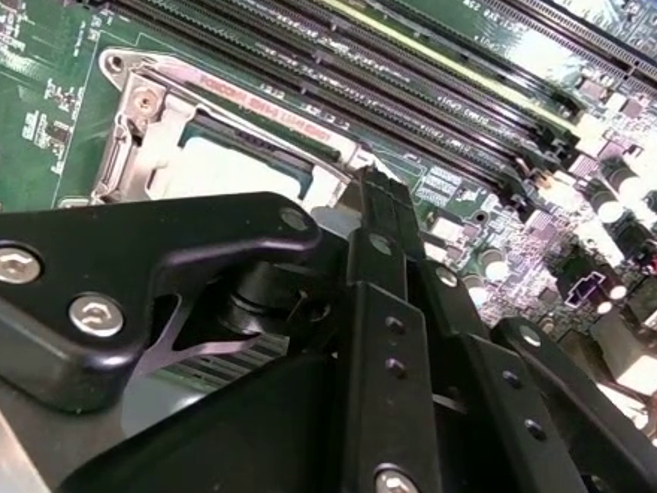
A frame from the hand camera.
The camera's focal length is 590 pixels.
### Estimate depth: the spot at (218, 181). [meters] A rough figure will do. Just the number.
0.19

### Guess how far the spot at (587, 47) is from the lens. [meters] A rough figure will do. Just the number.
0.16

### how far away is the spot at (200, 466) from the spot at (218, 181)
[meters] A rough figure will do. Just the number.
0.13

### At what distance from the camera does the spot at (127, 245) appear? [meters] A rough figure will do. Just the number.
0.09

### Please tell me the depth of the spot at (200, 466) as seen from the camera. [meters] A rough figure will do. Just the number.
0.06

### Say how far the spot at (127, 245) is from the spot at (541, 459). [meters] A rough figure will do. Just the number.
0.06

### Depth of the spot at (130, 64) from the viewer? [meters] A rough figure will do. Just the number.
0.17

